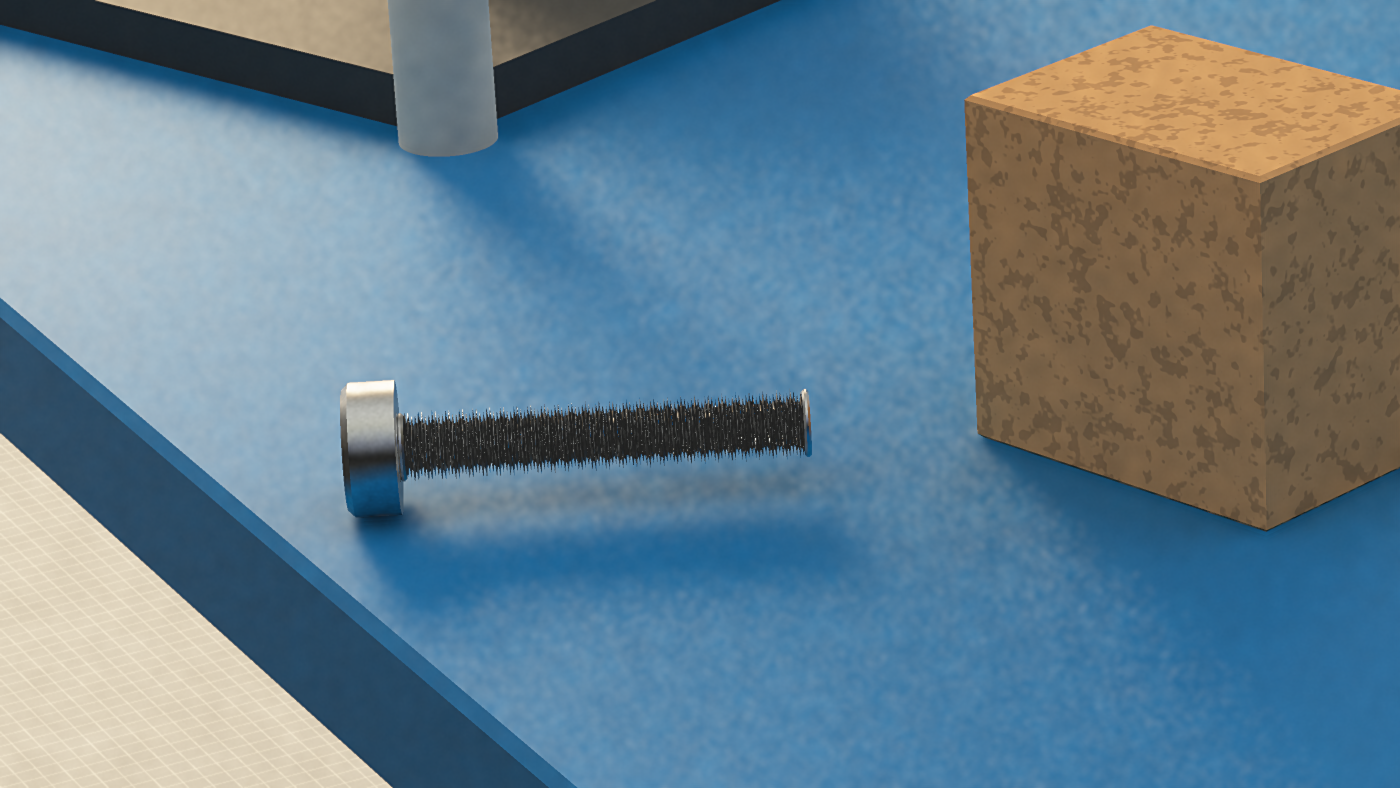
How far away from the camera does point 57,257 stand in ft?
3.649

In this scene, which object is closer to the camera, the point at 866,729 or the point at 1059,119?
the point at 866,729

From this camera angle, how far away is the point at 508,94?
1172mm

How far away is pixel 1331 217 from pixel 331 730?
0.186 metres

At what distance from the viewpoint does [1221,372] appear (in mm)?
957

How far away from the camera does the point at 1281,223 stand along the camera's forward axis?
37.18 inches

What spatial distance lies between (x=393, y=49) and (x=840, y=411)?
0.562 ft

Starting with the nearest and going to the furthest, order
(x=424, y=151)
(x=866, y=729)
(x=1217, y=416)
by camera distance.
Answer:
1. (x=866, y=729)
2. (x=1217, y=416)
3. (x=424, y=151)

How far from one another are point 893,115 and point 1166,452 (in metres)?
0.203

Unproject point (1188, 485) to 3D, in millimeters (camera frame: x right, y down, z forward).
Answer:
(81, 15, 971)

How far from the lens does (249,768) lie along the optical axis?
238.0 cm

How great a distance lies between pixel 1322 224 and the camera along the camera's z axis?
95.2 cm

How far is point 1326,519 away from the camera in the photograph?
966 millimetres

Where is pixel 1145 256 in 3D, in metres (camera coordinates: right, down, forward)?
(0.073, -0.023, 0.962)

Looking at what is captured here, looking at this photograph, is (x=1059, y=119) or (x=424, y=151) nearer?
(x=1059, y=119)

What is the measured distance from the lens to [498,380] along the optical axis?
3.419ft

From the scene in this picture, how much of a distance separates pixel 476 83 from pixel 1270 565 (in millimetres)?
258
